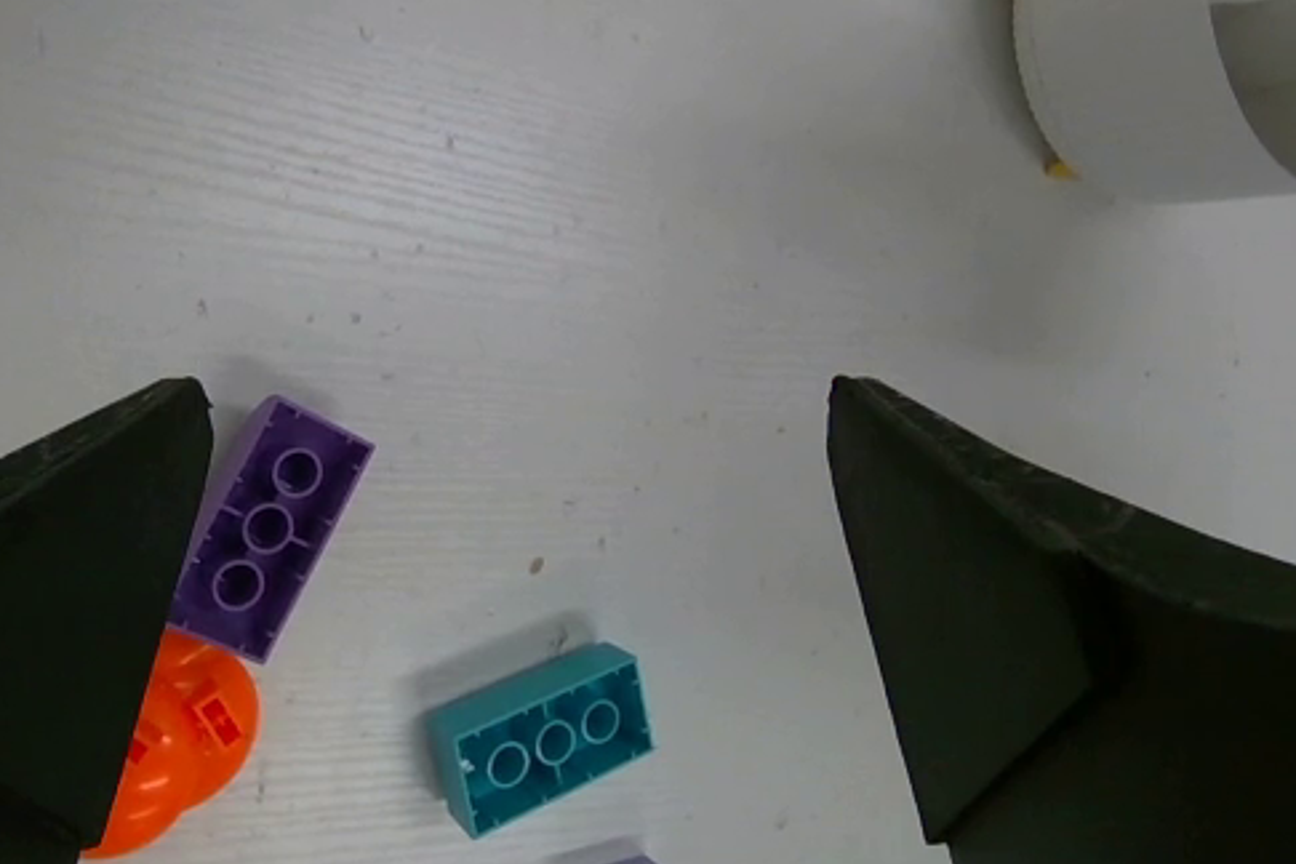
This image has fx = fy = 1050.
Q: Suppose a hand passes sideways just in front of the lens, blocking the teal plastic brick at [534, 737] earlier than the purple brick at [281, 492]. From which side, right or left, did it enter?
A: right
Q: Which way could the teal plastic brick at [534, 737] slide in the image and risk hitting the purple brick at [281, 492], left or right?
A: left
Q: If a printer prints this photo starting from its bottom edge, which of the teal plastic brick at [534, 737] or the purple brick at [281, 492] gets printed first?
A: the teal plastic brick
